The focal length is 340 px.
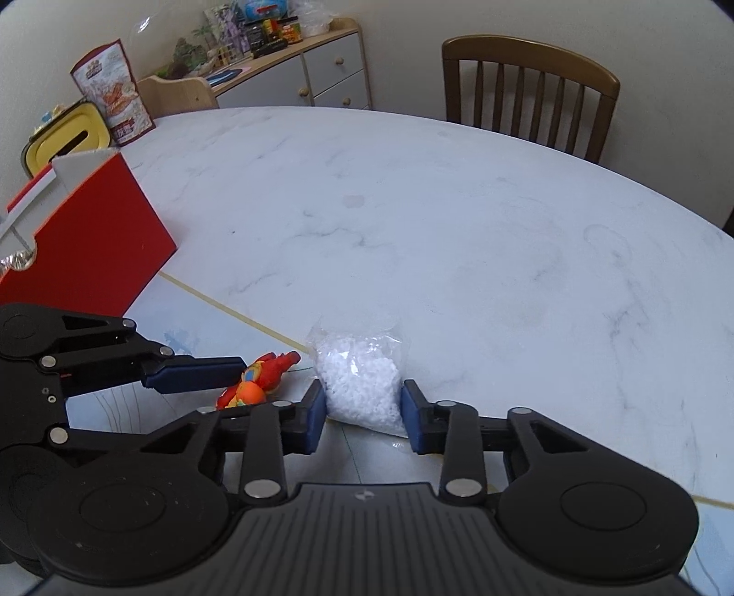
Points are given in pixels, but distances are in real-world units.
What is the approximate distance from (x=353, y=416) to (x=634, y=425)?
16.1 centimetres

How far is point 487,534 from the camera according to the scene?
0.045m

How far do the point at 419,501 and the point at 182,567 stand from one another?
0.041 meters

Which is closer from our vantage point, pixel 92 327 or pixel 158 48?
pixel 92 327

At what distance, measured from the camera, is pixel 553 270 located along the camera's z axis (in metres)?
0.213

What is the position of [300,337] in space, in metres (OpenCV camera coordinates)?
(-0.039, 0.017, 0.208)

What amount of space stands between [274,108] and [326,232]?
337mm

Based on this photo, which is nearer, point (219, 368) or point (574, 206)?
point (219, 368)

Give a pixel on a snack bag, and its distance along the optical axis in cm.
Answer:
(115,101), 46.2 cm

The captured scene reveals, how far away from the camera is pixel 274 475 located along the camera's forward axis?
0.062 meters

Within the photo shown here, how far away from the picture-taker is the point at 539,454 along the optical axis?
64 millimetres

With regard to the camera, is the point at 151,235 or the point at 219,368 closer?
the point at 219,368

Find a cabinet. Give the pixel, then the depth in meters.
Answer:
(321, 69), 0.762 meters

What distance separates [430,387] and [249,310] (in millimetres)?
129

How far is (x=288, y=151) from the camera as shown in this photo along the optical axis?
353 mm

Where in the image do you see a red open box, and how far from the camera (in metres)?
[92, 257], 0.200 metres

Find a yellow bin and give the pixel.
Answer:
(64,142)

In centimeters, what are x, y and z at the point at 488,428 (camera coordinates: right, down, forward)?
(3.4, 3.3, 8.7)

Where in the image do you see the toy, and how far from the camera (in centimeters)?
[257, 383], 15.6 centimeters

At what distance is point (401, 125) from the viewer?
0.356 metres

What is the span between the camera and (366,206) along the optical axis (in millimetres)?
274

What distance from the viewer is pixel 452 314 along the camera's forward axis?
204mm
